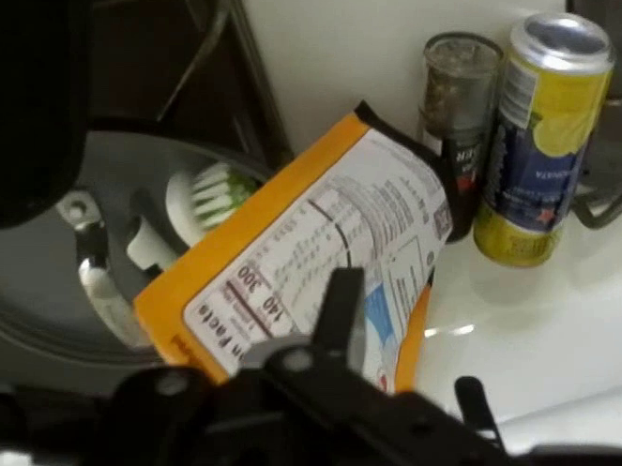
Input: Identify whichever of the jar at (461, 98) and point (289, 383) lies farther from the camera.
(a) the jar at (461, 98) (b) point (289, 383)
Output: (a) the jar at (461, 98)
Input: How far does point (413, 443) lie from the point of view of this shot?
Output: 3 in
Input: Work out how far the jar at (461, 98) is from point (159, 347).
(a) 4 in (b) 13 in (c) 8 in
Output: (c) 8 in
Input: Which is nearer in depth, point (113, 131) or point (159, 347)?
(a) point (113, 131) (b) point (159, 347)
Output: (b) point (159, 347)
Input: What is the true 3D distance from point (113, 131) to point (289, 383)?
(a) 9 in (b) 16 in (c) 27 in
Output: (a) 9 in
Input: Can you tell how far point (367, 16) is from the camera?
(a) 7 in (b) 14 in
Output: (b) 14 in
